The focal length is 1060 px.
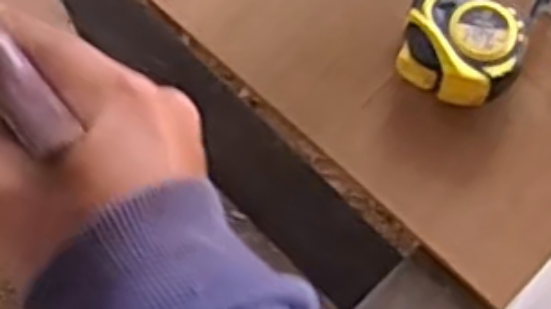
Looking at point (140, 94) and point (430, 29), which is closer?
point (140, 94)

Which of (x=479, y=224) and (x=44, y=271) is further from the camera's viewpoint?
(x=479, y=224)

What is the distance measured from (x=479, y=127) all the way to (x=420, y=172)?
52 millimetres

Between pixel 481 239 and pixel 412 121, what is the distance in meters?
0.09

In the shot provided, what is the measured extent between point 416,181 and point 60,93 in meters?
0.38

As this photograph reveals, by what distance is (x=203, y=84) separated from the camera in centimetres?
87.9

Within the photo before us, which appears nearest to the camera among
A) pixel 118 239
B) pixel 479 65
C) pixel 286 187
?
pixel 118 239

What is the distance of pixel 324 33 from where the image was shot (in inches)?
29.26

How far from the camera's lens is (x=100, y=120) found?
14.07 inches

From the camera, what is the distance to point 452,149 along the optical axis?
0.71m

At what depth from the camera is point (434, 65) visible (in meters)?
0.70

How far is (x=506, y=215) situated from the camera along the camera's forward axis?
0.69 metres

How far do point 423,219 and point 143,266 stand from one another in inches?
14.88

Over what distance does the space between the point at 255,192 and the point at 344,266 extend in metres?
0.10

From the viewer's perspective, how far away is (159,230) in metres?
0.35

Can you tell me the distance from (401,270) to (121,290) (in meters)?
0.39

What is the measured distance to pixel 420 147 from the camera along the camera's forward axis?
0.72 meters

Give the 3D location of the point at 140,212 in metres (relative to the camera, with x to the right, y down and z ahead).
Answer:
(-0.045, 0.019, 0.355)

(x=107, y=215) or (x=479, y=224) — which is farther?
(x=479, y=224)

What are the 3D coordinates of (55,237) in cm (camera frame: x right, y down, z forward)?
(-7.3, 2.8, 35.2)

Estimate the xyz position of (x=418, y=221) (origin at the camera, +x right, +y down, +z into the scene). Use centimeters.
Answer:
(9.3, 4.4, 69.8)

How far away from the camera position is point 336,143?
0.72m

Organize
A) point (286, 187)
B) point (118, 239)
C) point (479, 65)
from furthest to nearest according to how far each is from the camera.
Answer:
1. point (286, 187)
2. point (479, 65)
3. point (118, 239)
